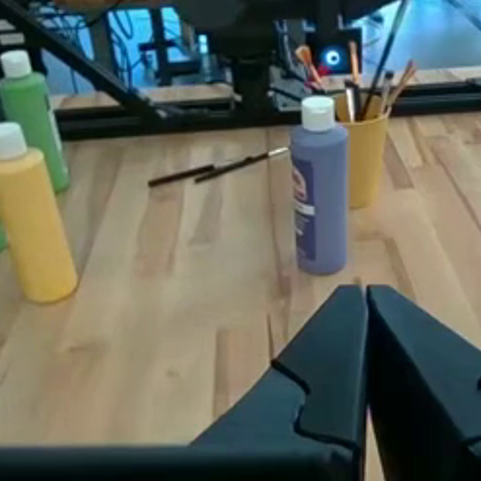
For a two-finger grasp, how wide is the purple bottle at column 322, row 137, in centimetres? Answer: 4.6 centimetres.
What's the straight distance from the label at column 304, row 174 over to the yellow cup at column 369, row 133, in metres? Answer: 0.126 metres.
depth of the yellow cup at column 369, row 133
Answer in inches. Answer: 25.2 inches.
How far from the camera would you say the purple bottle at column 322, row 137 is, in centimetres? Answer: 52.9 centimetres.
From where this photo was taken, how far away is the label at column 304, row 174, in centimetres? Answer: 54.3 centimetres.
